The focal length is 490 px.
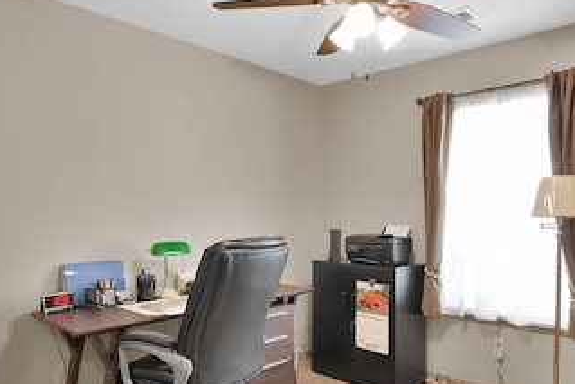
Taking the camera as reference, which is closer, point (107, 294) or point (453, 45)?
point (107, 294)

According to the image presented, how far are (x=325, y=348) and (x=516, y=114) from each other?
87.0 inches

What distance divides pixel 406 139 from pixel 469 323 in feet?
4.82

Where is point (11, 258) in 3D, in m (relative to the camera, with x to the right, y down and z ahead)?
(-1.45, 0.36, 2.71)

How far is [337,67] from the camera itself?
3.97 metres

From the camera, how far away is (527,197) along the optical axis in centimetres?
307

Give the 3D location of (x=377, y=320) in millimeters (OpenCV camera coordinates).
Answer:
(661, 925, 3435)

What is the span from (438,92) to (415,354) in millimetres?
1937

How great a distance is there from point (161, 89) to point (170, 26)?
1.34ft

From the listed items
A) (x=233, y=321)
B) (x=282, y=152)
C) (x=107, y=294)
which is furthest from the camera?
(x=282, y=152)

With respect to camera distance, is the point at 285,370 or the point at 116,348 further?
the point at 285,370

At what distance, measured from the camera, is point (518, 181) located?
3122mm

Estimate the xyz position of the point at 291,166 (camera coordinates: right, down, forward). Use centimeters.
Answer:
(5, -21, 423)

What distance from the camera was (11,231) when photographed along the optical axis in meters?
2.72

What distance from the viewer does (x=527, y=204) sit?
3069 millimetres

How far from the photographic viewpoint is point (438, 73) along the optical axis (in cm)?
365

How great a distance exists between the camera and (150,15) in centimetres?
307

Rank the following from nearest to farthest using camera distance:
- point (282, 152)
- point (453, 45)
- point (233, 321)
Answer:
point (233, 321), point (453, 45), point (282, 152)

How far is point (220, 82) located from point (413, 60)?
58.1 inches

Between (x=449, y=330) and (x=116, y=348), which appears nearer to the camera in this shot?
(x=116, y=348)

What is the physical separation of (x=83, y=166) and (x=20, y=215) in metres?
0.44

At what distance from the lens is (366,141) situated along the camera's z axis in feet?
13.4

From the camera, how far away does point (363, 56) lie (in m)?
3.69
